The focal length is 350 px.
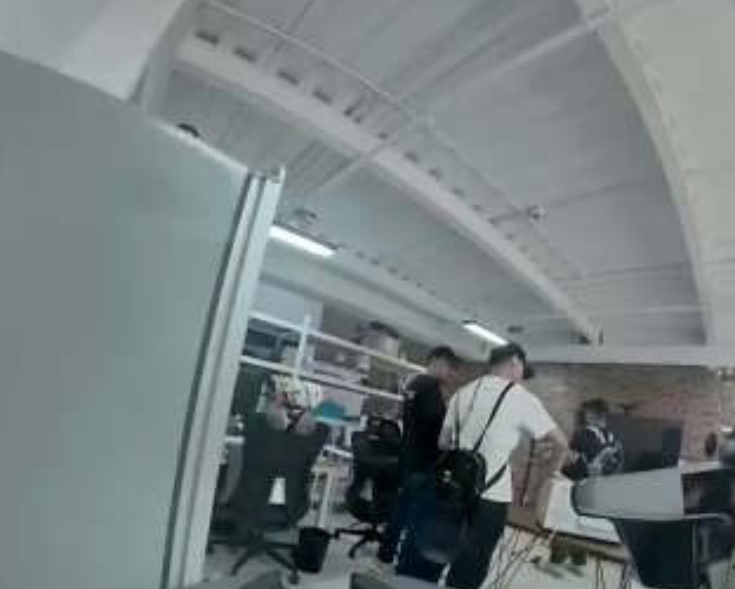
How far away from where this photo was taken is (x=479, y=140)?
2262mm

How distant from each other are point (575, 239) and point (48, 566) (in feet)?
11.766

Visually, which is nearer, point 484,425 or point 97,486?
point 97,486

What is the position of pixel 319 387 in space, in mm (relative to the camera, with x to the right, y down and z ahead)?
(-267, 513, 1929)

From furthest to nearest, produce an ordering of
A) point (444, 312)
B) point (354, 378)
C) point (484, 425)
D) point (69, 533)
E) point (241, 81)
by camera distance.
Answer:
1. point (444, 312)
2. point (354, 378)
3. point (241, 81)
4. point (484, 425)
5. point (69, 533)

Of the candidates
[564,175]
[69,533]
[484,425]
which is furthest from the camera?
[564,175]

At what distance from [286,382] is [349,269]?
2.418 meters

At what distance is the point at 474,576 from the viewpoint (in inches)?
54.41

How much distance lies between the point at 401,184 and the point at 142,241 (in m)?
2.269

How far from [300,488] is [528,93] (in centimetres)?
256.1

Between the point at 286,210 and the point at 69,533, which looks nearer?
the point at 69,533

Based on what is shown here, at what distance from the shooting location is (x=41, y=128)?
34.4 cm

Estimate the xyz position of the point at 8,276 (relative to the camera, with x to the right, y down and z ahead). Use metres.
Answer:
(-0.404, -0.049, 0.302)

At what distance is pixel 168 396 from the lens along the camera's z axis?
0.425 metres

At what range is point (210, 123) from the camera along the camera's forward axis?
2447mm

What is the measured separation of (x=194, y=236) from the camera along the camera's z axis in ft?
1.600

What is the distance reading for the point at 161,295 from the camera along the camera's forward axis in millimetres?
440

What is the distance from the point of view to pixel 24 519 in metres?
0.252

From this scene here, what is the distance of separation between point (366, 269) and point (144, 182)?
147.47 inches

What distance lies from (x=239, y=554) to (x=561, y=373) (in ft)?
15.093

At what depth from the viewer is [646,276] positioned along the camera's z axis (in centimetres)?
314.2

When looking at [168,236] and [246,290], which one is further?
[246,290]

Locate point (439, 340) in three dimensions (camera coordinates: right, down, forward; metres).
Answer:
(1.013, 0.619, 4.998)
